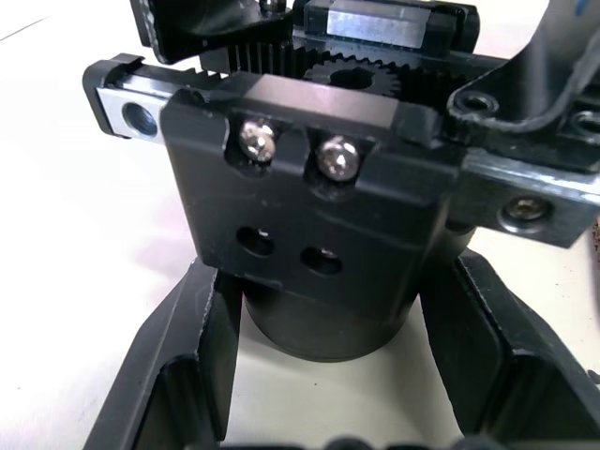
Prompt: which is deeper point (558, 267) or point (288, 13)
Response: point (558, 267)

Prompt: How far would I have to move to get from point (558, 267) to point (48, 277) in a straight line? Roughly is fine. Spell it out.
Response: six inches

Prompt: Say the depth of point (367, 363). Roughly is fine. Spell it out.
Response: four inches

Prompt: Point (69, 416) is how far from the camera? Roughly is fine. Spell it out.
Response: three inches

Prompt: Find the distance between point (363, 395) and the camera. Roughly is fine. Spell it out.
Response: three inches

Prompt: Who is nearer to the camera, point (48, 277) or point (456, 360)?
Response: point (456, 360)

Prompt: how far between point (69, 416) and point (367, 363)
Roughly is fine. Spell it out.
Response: three inches

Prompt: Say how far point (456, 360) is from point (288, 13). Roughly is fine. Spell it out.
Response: three inches

